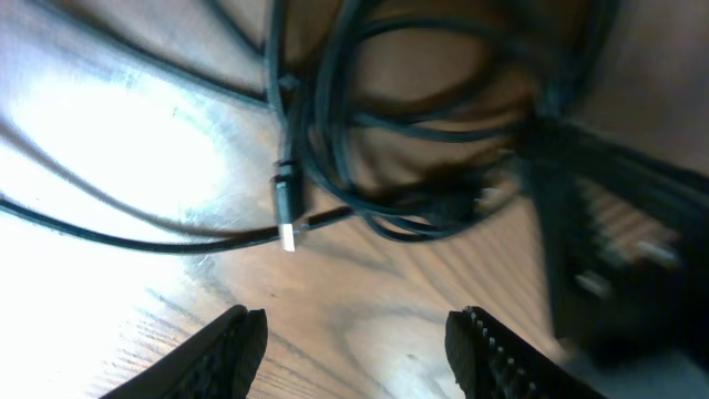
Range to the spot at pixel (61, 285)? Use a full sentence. The scene depth at the spot at pixel (61, 285) is 14.8 cm.
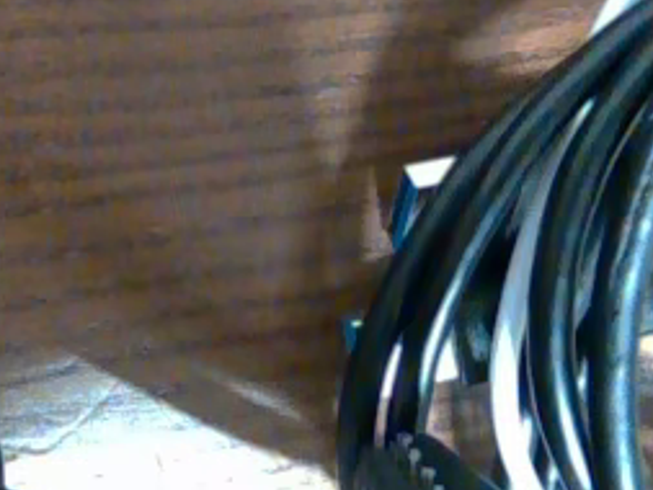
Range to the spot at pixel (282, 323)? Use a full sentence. The scene depth at the spot at pixel (282, 323) is 10.7 cm.
